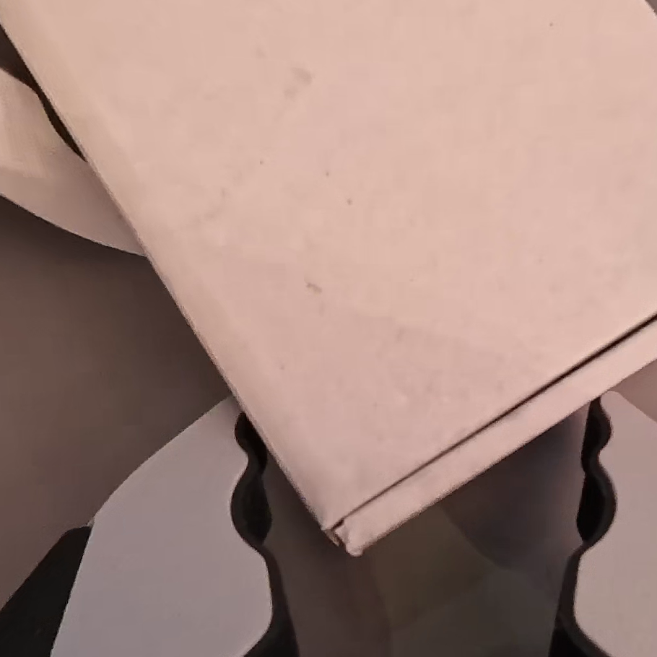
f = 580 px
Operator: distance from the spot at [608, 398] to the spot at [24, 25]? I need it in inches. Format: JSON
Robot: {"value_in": 5.3}
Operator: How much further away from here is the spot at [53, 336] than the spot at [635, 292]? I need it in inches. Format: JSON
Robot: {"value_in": 3.2}
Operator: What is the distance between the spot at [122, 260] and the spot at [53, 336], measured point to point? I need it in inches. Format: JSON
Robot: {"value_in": 1.1}
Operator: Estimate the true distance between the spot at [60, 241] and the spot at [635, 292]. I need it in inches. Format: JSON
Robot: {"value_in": 6.1}
